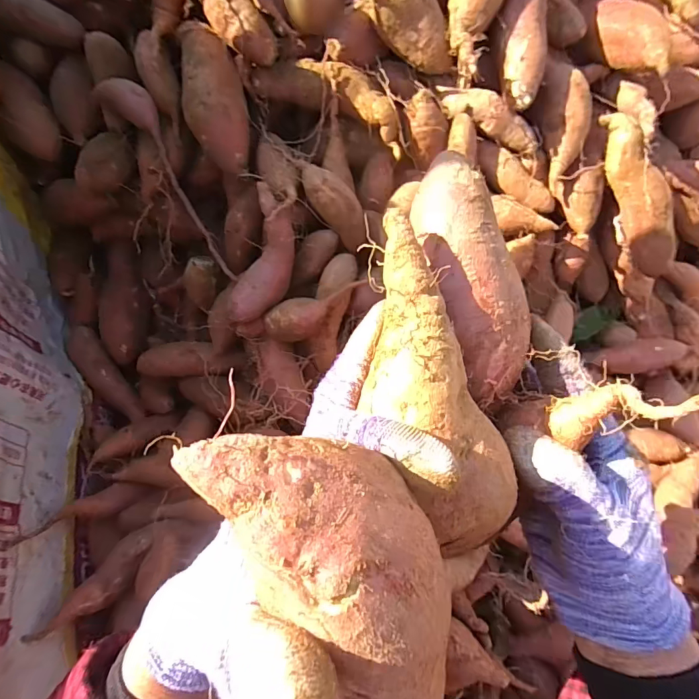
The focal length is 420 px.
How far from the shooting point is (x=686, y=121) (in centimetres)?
55.0

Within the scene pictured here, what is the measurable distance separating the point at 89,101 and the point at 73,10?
0.107 m

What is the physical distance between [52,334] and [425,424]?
1.723ft

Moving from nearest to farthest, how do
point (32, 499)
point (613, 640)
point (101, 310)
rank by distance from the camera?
point (613, 640)
point (32, 499)
point (101, 310)

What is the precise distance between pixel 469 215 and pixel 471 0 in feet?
1.168

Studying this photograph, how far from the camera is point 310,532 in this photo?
0.329 ft

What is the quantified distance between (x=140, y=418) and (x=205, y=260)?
0.712ft

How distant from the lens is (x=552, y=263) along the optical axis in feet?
1.687

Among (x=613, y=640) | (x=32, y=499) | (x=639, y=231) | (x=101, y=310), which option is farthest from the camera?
(x=101, y=310)

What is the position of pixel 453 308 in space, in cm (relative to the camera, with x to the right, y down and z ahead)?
(4.6, -1.8, 18.7)

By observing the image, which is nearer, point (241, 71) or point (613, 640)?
point (613, 640)

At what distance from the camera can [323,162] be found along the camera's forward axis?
1.548ft

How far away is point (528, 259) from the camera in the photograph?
0.480 m

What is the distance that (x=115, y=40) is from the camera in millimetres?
485

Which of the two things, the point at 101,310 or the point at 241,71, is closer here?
the point at 241,71

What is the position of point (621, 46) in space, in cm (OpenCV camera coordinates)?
(29.5, -32.8, 45.8)

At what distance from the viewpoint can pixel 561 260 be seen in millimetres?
508

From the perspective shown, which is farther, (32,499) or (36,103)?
(36,103)

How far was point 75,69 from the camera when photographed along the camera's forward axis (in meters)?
0.484

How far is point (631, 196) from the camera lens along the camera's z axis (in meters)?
0.455

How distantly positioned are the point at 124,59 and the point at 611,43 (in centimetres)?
55.1

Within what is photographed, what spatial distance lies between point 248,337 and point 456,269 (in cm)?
33.6

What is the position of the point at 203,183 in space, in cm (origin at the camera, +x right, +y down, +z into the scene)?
(-17.7, -20.2, 51.4)
